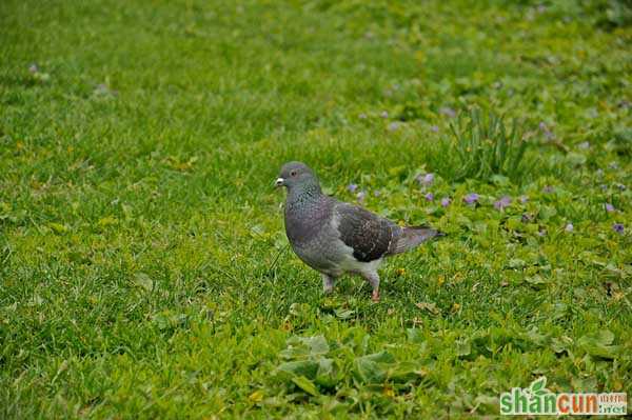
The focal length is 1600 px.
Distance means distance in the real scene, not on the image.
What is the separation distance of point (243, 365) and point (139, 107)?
26.4ft

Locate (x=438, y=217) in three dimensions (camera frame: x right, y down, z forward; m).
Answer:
(0.97, 0.06, 12.64)

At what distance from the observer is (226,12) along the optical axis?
77.6 feet

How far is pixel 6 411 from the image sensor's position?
6.96 metres

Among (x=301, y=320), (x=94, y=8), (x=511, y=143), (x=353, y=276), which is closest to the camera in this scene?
(x=301, y=320)

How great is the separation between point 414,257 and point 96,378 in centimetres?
421

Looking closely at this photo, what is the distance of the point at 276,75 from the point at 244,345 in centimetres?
1069

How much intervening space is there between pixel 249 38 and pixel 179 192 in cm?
903

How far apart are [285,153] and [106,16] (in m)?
8.27

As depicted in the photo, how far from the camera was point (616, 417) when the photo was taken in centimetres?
750

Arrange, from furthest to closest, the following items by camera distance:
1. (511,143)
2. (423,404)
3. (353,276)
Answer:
(511,143) → (353,276) → (423,404)

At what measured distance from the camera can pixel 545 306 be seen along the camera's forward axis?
9867 millimetres

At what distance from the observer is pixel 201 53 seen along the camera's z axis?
19.6 m

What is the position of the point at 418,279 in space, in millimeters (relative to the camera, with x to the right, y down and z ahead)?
(682, 461, 10641)

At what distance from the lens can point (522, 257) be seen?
1143 centimetres

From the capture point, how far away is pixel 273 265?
416 inches

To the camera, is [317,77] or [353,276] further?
[317,77]

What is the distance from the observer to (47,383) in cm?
763

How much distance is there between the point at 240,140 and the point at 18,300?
6259mm

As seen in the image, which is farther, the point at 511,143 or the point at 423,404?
the point at 511,143

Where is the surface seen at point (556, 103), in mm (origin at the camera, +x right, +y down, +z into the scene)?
(2677, -1183, 17828)

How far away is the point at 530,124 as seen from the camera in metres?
16.5
